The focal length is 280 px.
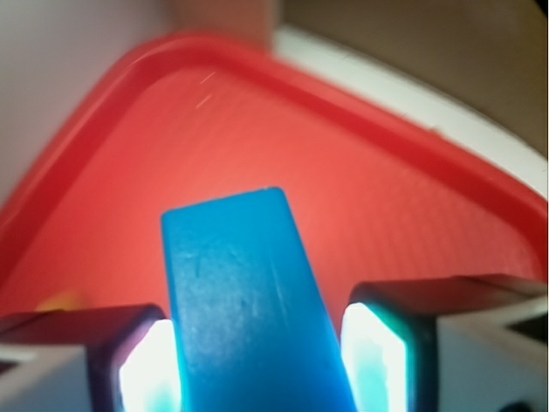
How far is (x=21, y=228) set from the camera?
160 mm

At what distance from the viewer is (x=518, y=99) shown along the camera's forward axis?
15.5 centimetres

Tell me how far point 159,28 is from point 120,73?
44 mm

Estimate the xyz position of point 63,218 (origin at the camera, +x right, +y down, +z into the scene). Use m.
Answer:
(-0.123, 0.005, 0.169)

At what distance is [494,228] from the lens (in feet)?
0.52

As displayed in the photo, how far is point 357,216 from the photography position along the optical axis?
163 mm

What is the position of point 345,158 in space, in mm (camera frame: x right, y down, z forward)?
(51, -32, 172)

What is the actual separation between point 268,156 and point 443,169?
4.03 inches

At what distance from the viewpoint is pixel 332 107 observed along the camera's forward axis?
168 millimetres

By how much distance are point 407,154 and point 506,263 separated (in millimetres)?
87

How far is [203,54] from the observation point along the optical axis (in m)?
0.18

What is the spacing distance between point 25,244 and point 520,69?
1.012 feet

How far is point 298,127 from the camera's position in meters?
0.18

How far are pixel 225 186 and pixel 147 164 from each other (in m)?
0.05

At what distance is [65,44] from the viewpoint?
14.6 centimetres

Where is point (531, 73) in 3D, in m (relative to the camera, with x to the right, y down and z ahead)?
(0.151, -0.077, 0.137)

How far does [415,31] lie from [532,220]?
0.426 feet

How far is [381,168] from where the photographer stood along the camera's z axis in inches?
6.67
